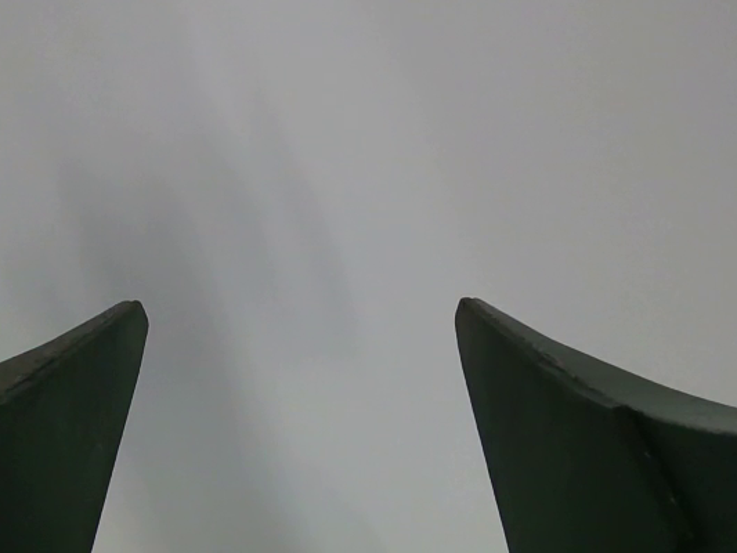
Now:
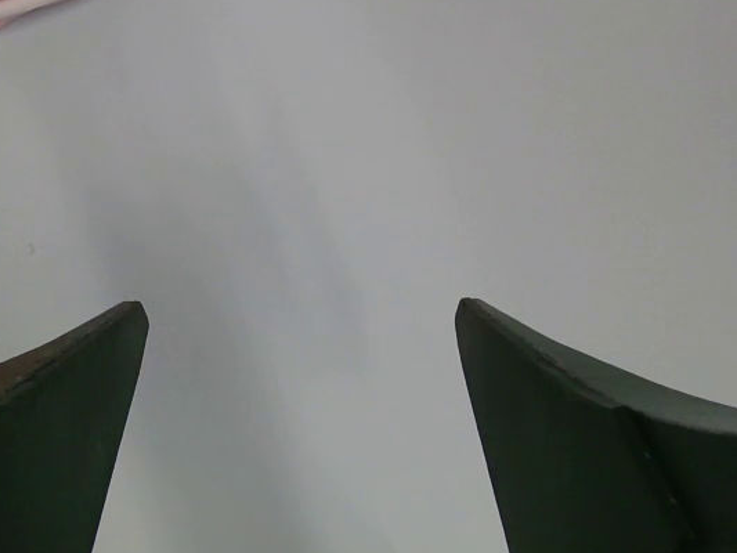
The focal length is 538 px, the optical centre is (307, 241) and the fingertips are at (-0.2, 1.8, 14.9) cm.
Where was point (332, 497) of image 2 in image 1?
[310, 482]
